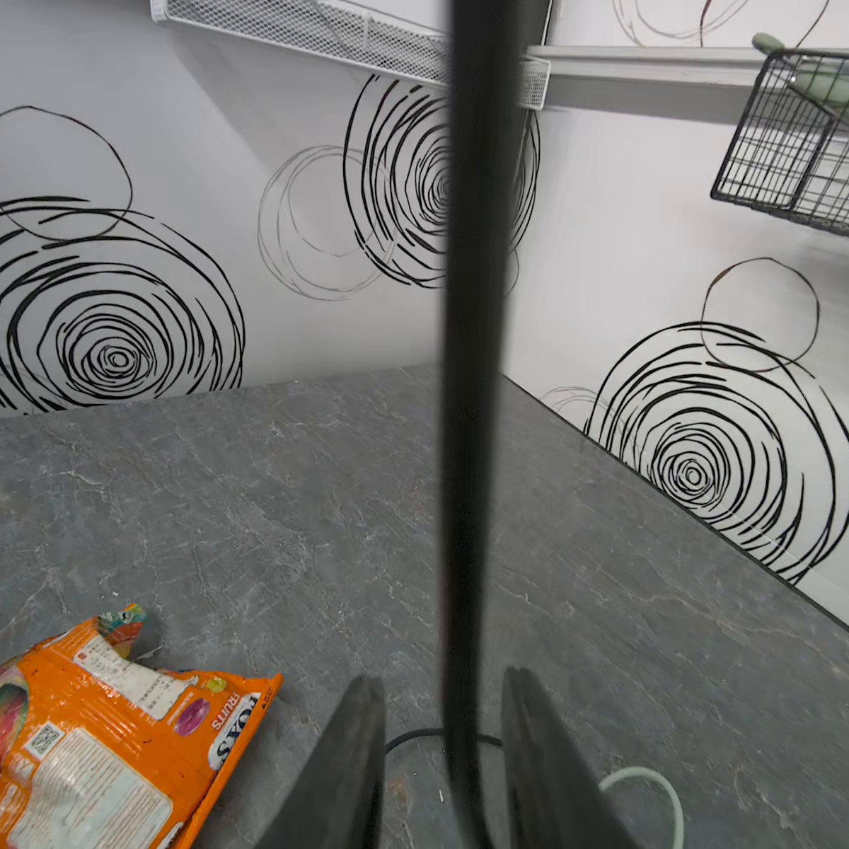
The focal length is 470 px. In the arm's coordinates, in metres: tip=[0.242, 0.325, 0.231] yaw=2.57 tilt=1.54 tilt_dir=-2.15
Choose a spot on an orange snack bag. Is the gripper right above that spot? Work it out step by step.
Orange snack bag: pixel (90, 750)
Going straight down, the gripper lands at: (435, 692)
Offset right in the image: about -0.138 m
Offset up in the image: about 0.072 m (as if seen from straight overhead; perspective puts the point's pixel below the landing spot)
Image right, in the arm's axes = (cos(yaw), sin(yaw)) = (cos(2.57), sin(2.57)) = (-0.841, 0.541)
Image up, in the arm's axes = (-sin(yaw), cos(yaw)) = (-0.541, -0.841)
Move = offset right * image right + offset up * image up = -0.138 * (-0.841, 0.541) + 0.072 * (-0.541, -0.841) = (0.077, -0.135) m
Target = tip + move = (0.242, 0.325) + (0.077, -0.135) = (0.319, 0.190) m
Distance to move = sqrt(0.077^2 + (-0.135)^2) = 0.155 m
Lined up (within 0.02 m)? 0.155 >= 0.02, so no
